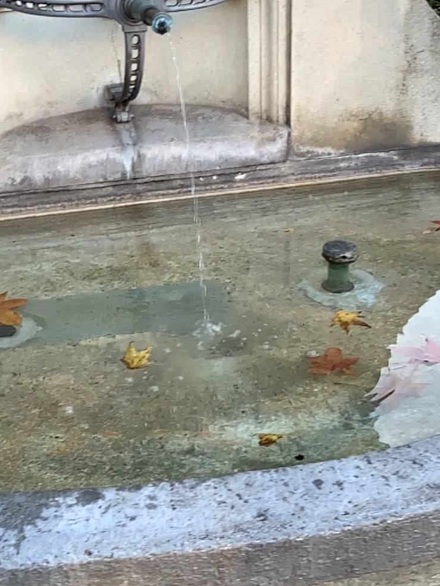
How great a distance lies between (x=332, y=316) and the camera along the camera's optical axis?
1992mm

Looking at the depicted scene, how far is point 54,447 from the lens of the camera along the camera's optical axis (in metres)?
1.53

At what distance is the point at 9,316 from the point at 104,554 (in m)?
1.44

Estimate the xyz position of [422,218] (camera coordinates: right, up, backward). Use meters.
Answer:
(0.60, 0.22, -2.86)

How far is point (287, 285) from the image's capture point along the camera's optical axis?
279cm

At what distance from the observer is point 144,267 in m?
2.66

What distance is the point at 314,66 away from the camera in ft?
8.47

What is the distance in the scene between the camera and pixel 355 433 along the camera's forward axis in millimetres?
1527

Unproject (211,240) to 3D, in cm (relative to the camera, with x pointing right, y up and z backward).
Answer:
(-2, 15, -271)

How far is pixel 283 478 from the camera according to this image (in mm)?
1374

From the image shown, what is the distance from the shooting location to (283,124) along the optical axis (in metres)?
2.64

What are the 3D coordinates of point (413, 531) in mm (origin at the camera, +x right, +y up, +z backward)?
(261, -322, -1349)

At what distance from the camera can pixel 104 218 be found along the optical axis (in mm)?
2618

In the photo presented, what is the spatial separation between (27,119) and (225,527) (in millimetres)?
1537
